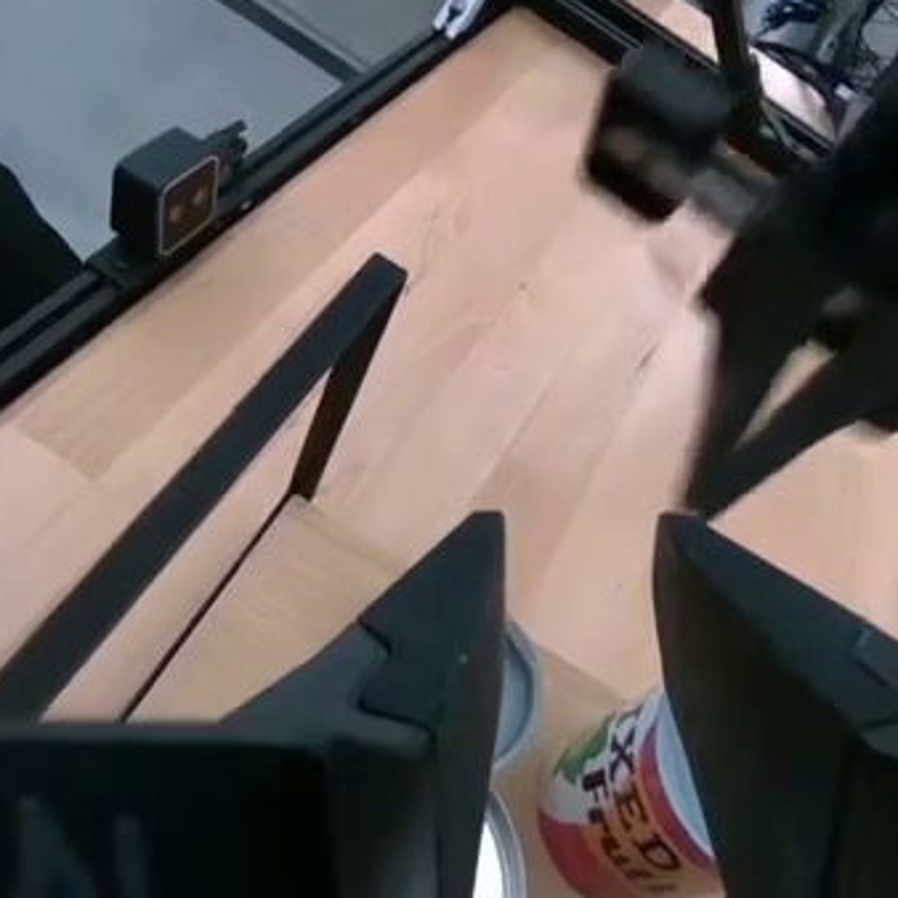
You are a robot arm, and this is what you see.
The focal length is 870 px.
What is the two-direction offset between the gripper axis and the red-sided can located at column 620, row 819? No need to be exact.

You'd move 3cm to the right and 15cm down.

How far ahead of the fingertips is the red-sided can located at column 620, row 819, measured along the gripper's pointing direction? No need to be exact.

10cm from the fingertips.

